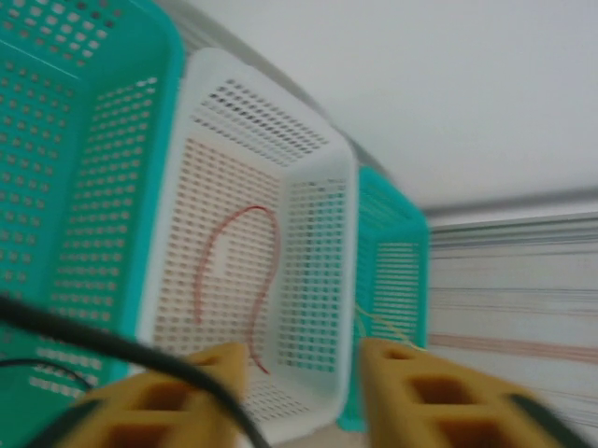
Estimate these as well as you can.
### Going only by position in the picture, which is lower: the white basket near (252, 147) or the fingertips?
The fingertips are lower in the picture.

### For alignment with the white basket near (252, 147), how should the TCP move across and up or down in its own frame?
You'd move 0.059 meters to the left and 0.048 meters down.

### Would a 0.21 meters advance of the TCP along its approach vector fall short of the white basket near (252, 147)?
yep

